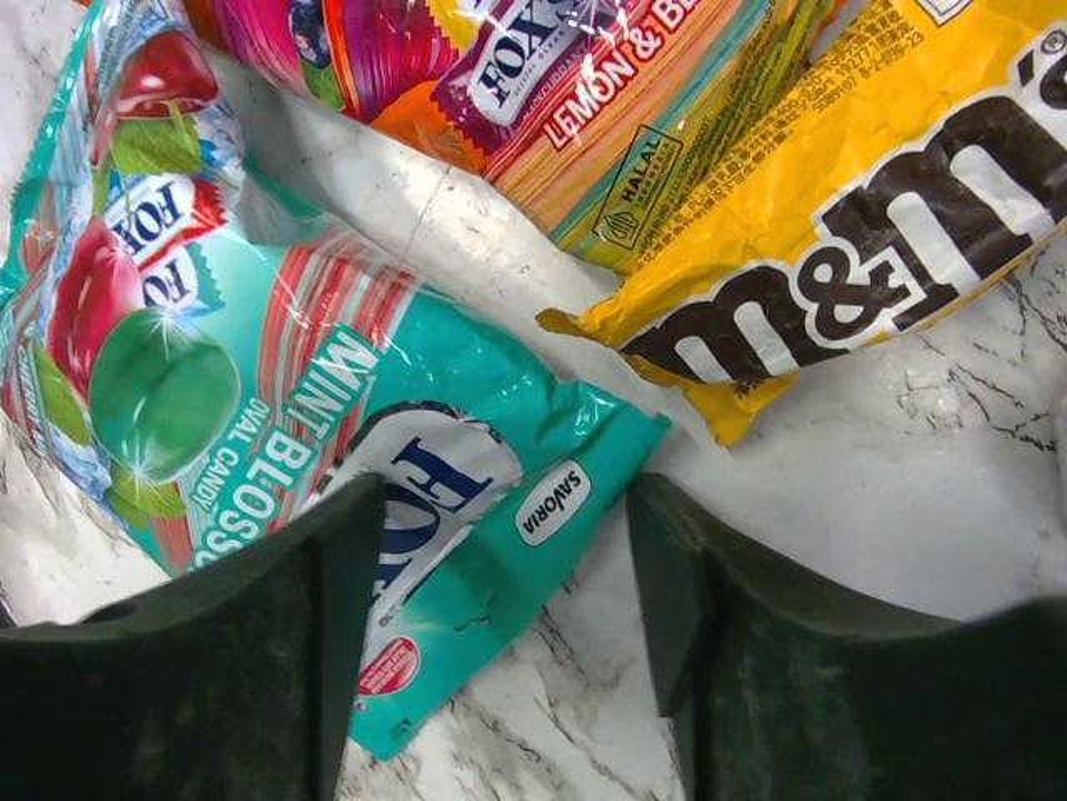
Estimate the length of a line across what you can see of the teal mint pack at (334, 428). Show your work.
Physical size ≈ 16.0 cm
Edges: (29, 164), (541, 607)
Size in pixels = √((541 - 29)² + (607 - 164)²) = 677 px
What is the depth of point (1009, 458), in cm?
12.7
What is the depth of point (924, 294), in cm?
10.1
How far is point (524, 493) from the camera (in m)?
0.138
